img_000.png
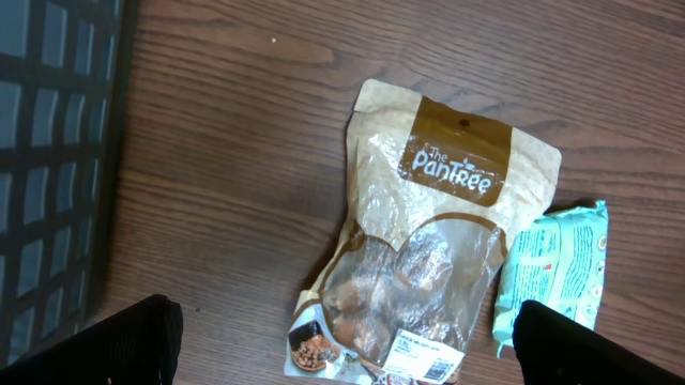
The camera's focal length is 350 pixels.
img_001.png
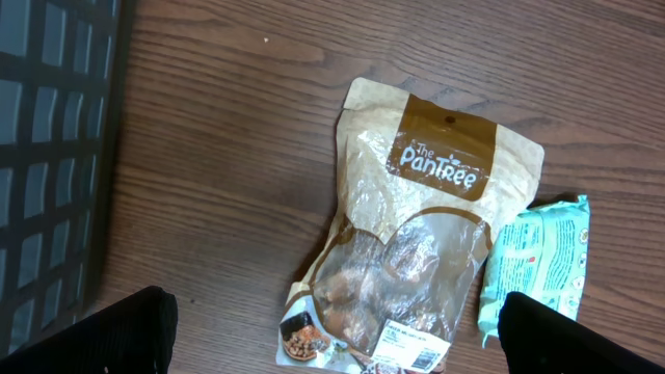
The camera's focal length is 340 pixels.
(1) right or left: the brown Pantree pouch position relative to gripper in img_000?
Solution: right
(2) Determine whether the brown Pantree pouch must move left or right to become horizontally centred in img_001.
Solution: left
